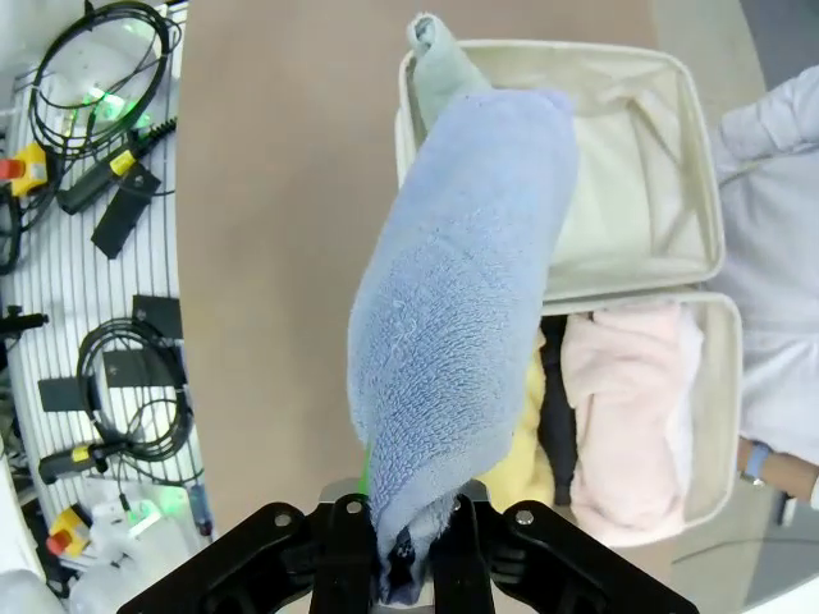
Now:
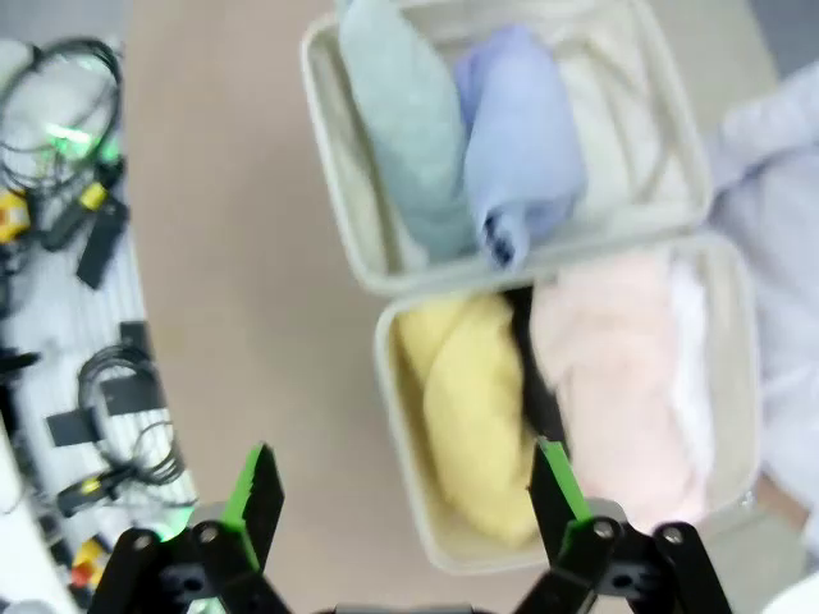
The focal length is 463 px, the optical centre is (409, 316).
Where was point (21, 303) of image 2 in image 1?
[27, 261]
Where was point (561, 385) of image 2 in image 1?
[579, 409]
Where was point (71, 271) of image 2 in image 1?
[86, 235]
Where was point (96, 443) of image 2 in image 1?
[90, 412]
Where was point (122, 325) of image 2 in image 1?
[135, 298]
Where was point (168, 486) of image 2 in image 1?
[160, 463]
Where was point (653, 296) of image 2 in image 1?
[669, 341]
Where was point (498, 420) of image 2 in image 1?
[520, 431]
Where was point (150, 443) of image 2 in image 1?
[148, 419]
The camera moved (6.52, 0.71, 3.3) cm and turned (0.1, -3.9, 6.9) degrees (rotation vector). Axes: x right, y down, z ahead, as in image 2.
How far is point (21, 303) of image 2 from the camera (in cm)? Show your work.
In image 1: (27, 261)
Lens distortion: too large to triangulate
Depth by eye ≈ 65.6 cm
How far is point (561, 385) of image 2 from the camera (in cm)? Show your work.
In image 1: (579, 409)
Lens distortion: too large to triangulate
Depth by eye ≈ 30.9 cm
